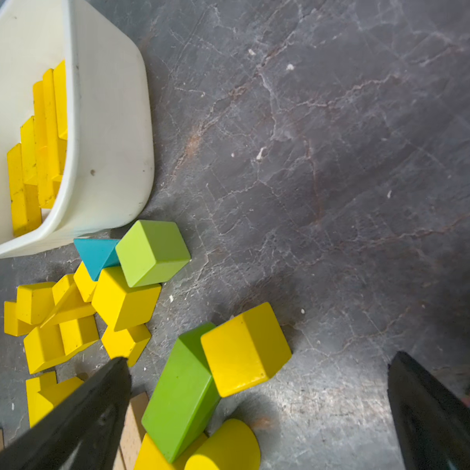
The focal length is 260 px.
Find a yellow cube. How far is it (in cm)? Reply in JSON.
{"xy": [245, 347], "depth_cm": 12.3}
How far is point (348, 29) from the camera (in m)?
0.134
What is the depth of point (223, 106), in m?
0.172
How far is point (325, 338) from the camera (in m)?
0.135
